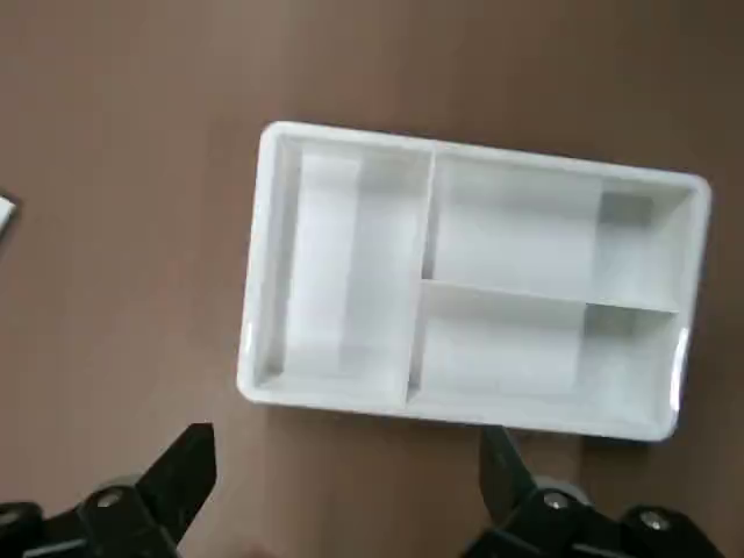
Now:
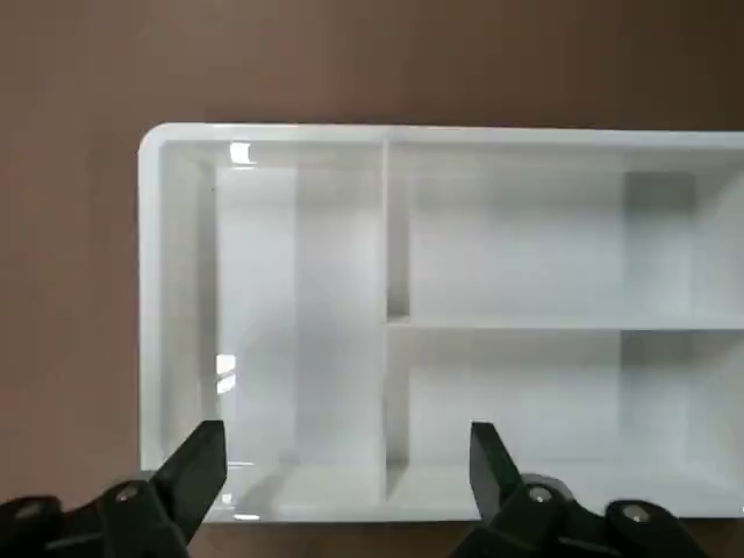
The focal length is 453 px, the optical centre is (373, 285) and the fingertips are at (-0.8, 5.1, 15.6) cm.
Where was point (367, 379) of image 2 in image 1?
[399, 320]
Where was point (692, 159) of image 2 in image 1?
[652, 189]
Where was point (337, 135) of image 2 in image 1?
[400, 143]
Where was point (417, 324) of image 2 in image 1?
[442, 283]
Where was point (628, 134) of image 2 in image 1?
[606, 166]
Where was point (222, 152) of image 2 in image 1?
[308, 143]
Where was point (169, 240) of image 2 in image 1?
[271, 204]
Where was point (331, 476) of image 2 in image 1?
[363, 387]
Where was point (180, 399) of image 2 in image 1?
[265, 327]
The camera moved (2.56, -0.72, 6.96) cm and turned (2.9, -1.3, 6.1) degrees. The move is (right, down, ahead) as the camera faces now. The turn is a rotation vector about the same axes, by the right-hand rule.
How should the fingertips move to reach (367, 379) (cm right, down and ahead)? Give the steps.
Match in image 1: (399, 320)
Lens distortion: small
Without the rotation = (399, 320) rotated by (-2.9, 1.3, -6.1) degrees = (414, 340)
Parallax in x = 414 - 367 = 47 px
Pixels from centre = 414 - 373 = 41 px
Depth = (focal length × move right - pixels from centre × move ahead) / parallax = (453 × 2.56 - 41 × 6.96) / 47 = (1159.68 - 285.36) / 47 = 874.32 / 47 = 18.6 cm
Right of the camera = (x - centre x) × depth / focal length = (367 - 373) × 18.6 / 453 = -0.2 cm
Down from the camera = (y - centre y) × depth / focal length = (379 - 285) × 18.6 / 453 = 3.9 cm
From the fingertips = (right, down, depth) - fingertips = (-0.2, 3.9, 18.6) - (-0.8, 5.1, 15.6) = (0.6, -1.2, 3.0) cm
Would closing now pinch that exact spot? no
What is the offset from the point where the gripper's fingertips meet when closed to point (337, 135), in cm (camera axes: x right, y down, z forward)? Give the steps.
Match in image 1: (400, 143)
Lens distortion: small
Without the rotation = (400, 143) rotated by (-2.9, 1.3, -6.1) degrees = (396, 165)
Parallax in x = 396 - 337 = 59 px
Pixels from centre = 396 - 373 = 23 px
Depth = (focal length × move right - pixels from centre × move ahead) / parallax = (453 × 2.56 - 23 × 6.96) / 59 = (1159.68 - 160.08) / 59 = 999.6 / 59 = 16.9 cm
Right of the camera = (x - centre x) × depth / focal length = (337 - 373) × 16.9 / 453 = -1.3 cm
Down from the camera = (y - centre y) × depth / focal length = (135 - 285) × 16.9 / 453 = -5.6 cm
From the fingertips = (right, down, depth) - fingertips = (-1.3, -5.6, 16.9) - (-0.8, 5.1, 15.6) = (-0.5, -10.7, 1.3) cm
Would closing now pinch that exact spot? no
